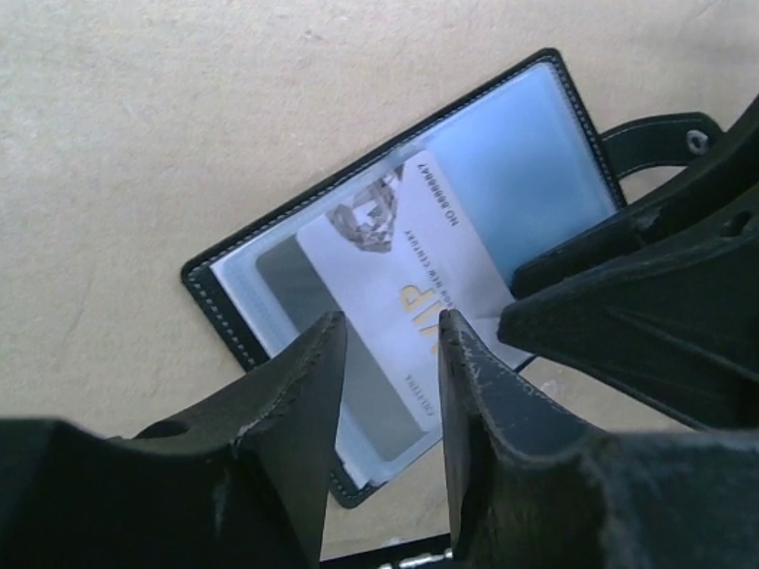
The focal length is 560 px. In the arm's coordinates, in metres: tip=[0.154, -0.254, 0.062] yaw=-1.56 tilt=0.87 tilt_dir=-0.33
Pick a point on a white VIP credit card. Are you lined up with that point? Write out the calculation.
White VIP credit card: pixel (396, 252)
Where the gripper would land if it went straight down: (351, 301)
Error right in the picture ≈ 0.015 m
Error up in the picture ≈ 0.016 m
Picture right, in the arm's axes = (cos(yaw), sin(yaw)) = (cos(-1.56), sin(-1.56)) = (0.011, -1.000)
Picture up, in the arm's axes = (-sin(yaw), cos(yaw)) = (1.000, 0.011)
Move = error right × picture right + error up × picture up = 0.015 × (0.011, -1.000) + 0.016 × (1.000, 0.011) = (0.016, -0.015) m
Target = tip + move = (0.154, -0.254) + (0.016, -0.015) = (0.170, -0.269) m
Length of the move = √(0.016² + (-0.015)²) = 0.022 m
Lined up (within 0.02 m)? 0.022 ≥ 0.02, so no
